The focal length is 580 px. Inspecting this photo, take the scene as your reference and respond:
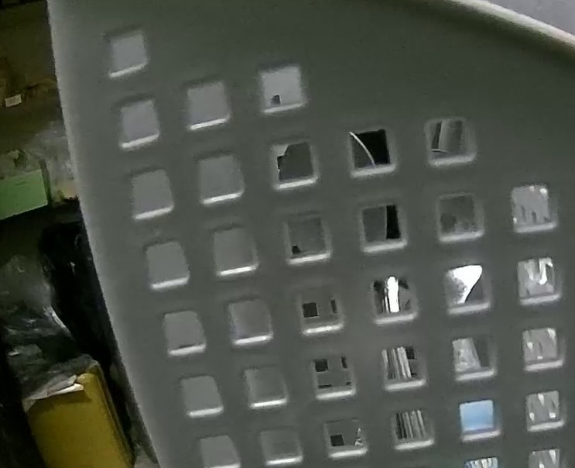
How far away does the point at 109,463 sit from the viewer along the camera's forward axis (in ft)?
5.387

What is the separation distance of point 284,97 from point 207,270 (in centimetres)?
2.3

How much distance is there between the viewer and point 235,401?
0.077m

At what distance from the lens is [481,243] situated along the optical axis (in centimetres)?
6.9

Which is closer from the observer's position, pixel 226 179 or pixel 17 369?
pixel 226 179

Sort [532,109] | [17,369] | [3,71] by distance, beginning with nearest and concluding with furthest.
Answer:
[532,109] < [17,369] < [3,71]

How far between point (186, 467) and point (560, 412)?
0.180 feet

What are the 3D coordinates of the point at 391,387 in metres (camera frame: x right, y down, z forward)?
(0.014, 0.020, 0.074)

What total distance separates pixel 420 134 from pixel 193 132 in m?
0.028

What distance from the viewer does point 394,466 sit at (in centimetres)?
7.6

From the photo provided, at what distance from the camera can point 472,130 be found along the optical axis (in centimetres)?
6.7

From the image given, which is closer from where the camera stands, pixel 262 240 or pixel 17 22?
pixel 262 240

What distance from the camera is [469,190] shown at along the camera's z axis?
0.068m

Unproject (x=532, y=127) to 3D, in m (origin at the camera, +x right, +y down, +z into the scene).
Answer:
(0.029, -0.014, 0.065)

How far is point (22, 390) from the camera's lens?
5.130ft

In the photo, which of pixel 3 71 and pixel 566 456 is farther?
pixel 3 71

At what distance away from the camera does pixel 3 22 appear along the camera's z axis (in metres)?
1.880

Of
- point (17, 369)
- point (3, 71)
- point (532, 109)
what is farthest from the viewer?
point (3, 71)

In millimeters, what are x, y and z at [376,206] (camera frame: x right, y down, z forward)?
(11, -3, 70)

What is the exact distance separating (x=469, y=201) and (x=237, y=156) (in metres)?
0.029

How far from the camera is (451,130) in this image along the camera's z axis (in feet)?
0.225

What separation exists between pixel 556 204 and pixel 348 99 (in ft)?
0.094
